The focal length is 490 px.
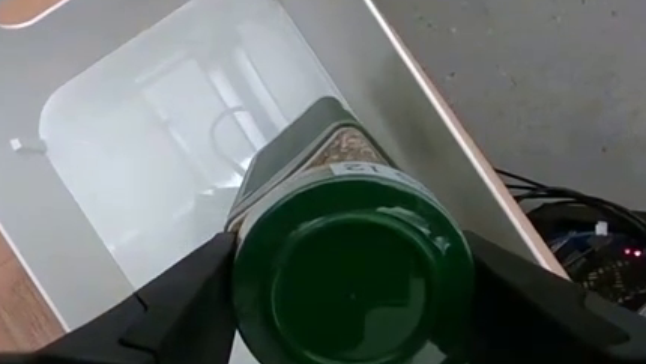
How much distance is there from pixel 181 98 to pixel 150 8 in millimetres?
40

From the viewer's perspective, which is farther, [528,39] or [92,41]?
[528,39]

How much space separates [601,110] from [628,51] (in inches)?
5.65

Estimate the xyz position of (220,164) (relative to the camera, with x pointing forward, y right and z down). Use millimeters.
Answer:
(212, -46, -8)

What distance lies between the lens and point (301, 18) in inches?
7.75

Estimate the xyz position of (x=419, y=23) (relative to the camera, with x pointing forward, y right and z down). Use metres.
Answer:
(1.050, 0.207, -0.342)

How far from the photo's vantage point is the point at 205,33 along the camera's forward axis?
0.21m

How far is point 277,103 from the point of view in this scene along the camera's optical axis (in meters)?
0.21

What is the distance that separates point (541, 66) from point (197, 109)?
1.03 metres

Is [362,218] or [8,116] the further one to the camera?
[8,116]

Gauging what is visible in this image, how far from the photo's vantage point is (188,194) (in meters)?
0.21

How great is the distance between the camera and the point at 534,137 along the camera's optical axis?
1.07 m

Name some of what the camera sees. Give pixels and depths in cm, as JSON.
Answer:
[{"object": "green-lidded jar", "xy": [352, 280], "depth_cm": 8.6}]

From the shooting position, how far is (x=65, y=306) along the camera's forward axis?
0.16 metres

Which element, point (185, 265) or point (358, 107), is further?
point (358, 107)

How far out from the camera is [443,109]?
5.41 inches

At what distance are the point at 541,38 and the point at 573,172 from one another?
0.974ft

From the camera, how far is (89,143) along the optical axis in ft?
0.68
